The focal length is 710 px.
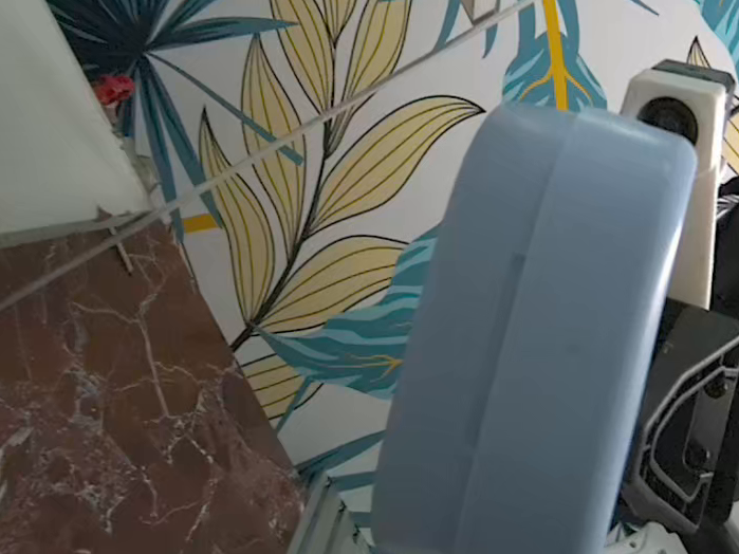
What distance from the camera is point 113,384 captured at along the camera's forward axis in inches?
22.09

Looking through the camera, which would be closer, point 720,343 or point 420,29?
point 720,343

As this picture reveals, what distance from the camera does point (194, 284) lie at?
0.75 metres

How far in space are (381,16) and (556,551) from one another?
69.0cm

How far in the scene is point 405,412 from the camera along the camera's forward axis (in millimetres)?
123

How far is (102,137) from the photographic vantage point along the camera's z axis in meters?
0.32

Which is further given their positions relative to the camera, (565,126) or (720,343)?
(720,343)

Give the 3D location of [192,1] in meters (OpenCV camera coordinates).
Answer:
(-0.181, -0.275, 0.761)

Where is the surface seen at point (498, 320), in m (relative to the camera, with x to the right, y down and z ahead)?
(0.022, 0.006, 0.115)

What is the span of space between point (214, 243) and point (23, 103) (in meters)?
0.53

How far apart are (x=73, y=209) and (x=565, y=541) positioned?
0.22 meters

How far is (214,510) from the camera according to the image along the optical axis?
606 mm

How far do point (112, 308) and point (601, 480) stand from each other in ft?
1.79

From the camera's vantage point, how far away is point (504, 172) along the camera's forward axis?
11.9cm

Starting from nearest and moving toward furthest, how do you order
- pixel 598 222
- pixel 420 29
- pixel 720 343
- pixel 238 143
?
pixel 598 222, pixel 720 343, pixel 420 29, pixel 238 143

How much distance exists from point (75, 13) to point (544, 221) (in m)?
0.79

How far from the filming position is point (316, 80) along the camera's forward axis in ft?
2.48

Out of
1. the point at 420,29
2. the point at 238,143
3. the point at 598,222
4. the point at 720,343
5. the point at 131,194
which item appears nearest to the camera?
the point at 598,222

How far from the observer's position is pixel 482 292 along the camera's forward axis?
116 mm

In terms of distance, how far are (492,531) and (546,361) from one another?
0.089ft

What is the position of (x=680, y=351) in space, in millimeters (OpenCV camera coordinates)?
(94, 21, 204)

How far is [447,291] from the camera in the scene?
11.9 centimetres

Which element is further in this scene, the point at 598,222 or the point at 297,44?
the point at 297,44
